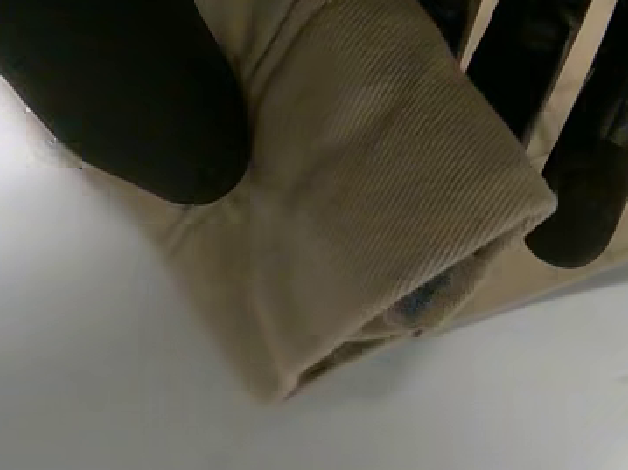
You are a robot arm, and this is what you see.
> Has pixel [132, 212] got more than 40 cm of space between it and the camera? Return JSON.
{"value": false}
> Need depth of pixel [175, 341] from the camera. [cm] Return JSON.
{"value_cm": 17.3}
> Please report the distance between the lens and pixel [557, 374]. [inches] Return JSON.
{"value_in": 8.1}
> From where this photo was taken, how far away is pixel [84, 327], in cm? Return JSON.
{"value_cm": 16.8}
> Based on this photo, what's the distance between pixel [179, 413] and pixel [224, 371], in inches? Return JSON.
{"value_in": 0.6}
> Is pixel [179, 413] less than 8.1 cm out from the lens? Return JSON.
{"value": false}
